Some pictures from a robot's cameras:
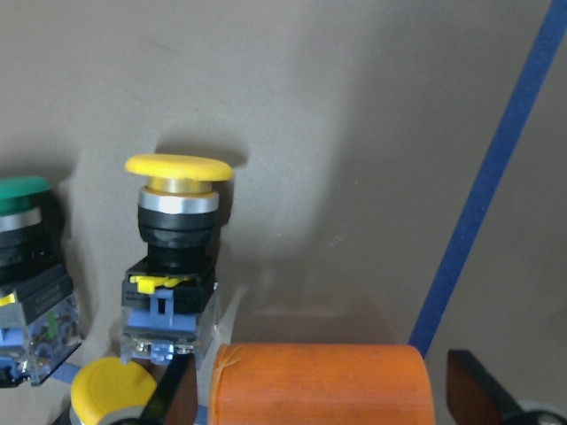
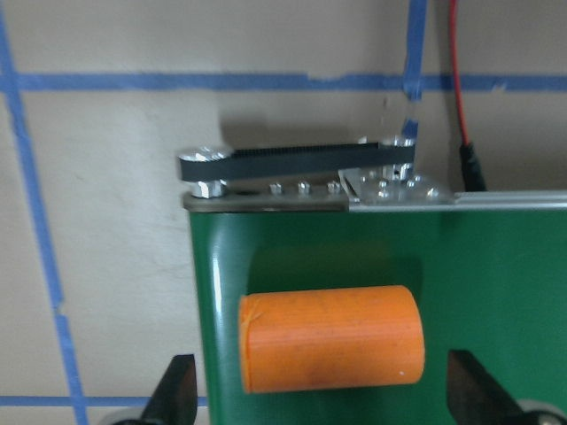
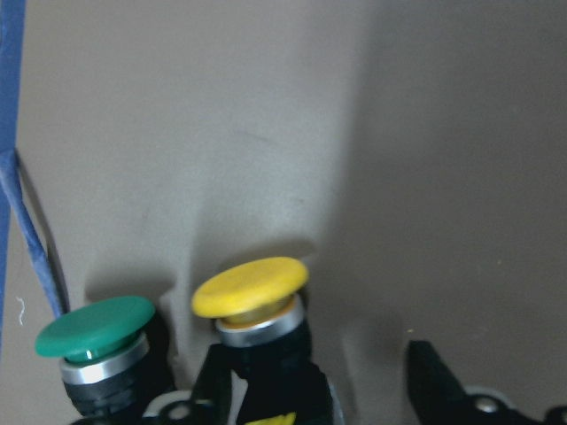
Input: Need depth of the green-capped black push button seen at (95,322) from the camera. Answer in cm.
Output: 13.7 centimetres
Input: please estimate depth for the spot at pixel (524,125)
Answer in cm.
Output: 13.7 centimetres
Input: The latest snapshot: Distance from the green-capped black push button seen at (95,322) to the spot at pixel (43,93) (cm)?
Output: 8.7 centimetres
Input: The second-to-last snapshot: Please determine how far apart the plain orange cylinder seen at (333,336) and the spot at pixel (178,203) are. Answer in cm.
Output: 14.0 centimetres
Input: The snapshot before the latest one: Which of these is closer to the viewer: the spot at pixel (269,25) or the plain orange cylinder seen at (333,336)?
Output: the plain orange cylinder seen at (333,336)
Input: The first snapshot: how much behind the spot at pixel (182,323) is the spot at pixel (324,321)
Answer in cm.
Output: 3.4 centimetres
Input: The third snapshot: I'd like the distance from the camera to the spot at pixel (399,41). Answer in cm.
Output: 13.7 centimetres
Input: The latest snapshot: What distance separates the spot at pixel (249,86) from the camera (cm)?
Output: 14.4 centimetres
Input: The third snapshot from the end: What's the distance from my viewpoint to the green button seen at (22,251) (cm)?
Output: 15.5 centimetres
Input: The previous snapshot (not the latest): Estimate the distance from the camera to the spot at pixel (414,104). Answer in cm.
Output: 25.1 centimetres
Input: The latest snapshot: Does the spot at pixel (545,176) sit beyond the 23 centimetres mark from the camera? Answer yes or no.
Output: no
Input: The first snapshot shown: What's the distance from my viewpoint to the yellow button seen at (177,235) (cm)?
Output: 14.7 centimetres
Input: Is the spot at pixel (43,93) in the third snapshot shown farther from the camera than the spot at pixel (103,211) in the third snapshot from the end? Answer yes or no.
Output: no
